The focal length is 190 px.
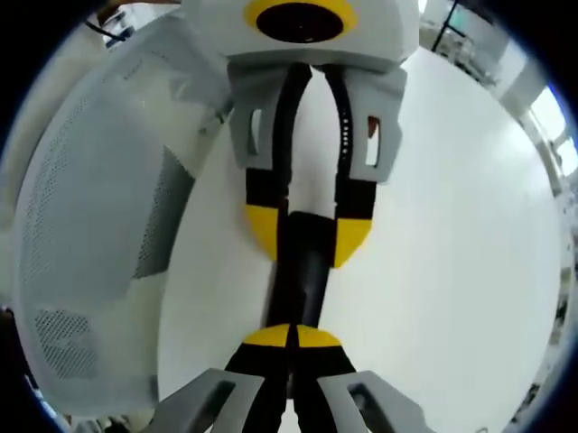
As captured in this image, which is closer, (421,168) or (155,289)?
(421,168)

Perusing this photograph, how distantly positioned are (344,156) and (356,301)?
10.8 centimetres

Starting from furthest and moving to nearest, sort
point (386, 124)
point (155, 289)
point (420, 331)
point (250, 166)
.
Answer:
point (155, 289) → point (420, 331) → point (250, 166) → point (386, 124)

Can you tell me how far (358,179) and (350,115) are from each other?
3.4 centimetres

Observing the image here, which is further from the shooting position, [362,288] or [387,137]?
[362,288]

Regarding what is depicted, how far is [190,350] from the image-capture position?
0.13m

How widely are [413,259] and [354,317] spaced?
2.84 inches

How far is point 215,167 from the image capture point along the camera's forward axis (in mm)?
167

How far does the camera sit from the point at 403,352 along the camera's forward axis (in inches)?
4.92

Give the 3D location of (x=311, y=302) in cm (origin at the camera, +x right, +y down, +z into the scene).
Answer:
(1.4, 5.0, 12.5)

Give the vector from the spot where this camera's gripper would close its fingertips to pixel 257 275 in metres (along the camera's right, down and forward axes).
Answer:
(-0.037, -0.020, 0.017)

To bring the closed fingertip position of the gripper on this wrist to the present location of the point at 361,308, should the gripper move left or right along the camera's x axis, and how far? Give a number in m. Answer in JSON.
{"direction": "right", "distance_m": 0.045}

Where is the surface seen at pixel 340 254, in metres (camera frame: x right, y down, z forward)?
(0.033, 0.016, 0.121)

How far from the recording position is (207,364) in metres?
0.13

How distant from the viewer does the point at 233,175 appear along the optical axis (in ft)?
0.54

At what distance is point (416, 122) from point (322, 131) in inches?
5.28

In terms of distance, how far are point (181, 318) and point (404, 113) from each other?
0.34 metres

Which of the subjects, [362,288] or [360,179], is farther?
[362,288]

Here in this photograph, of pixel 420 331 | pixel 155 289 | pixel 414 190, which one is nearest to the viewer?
pixel 420 331

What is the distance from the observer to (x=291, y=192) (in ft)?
0.52

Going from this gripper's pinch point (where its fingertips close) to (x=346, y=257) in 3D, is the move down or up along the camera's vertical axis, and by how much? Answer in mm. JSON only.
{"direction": "up", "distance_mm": 38}

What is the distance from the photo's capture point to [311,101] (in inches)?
7.15

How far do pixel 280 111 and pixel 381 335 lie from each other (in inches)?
7.01

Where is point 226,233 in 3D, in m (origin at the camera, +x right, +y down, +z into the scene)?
(-0.053, 0.002, 0.153)

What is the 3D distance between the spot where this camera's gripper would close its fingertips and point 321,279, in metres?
0.02

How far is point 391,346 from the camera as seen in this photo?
127 mm

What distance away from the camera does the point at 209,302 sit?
141mm
